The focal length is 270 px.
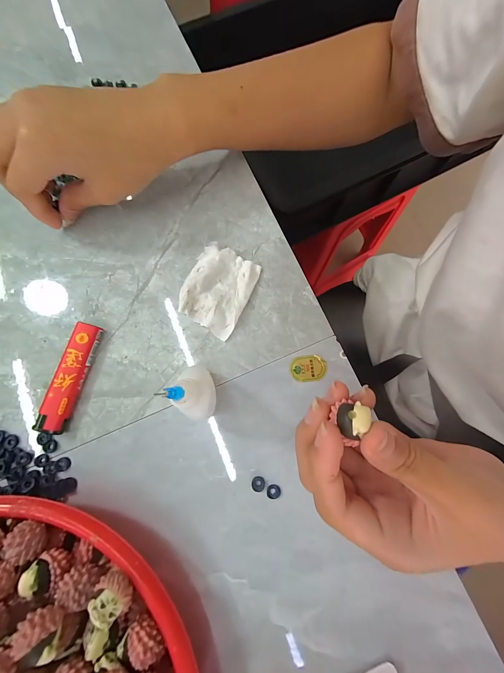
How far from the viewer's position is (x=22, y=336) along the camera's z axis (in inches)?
7.99

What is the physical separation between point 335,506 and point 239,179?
0.811 feet

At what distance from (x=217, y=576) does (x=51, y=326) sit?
0.211 m

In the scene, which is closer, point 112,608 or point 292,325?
point 112,608

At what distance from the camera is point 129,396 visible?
0.194 meters

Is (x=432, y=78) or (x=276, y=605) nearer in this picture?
(x=276, y=605)

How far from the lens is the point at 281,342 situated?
202 millimetres

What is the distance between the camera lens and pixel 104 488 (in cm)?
18.2

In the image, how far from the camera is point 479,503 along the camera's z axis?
111mm

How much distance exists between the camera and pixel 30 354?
20.1 cm

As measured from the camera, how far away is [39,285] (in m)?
0.211

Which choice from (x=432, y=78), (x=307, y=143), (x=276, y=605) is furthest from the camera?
(x=307, y=143)

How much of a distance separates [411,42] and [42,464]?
388mm

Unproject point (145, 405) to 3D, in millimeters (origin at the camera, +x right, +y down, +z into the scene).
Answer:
(-77, 50, 192)

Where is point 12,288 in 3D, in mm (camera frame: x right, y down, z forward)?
(-190, -38, 211)

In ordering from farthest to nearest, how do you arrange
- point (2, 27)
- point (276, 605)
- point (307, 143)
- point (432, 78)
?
point (2, 27) > point (307, 143) > point (432, 78) > point (276, 605)

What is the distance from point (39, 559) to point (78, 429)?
71mm

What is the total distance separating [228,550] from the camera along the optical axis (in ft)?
0.562

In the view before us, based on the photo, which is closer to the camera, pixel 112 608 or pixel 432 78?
pixel 112 608

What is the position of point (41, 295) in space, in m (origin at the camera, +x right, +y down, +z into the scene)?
(-0.167, -0.032, 0.209)

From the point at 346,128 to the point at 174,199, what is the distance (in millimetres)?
164

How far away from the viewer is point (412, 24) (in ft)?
0.588

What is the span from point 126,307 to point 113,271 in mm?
34
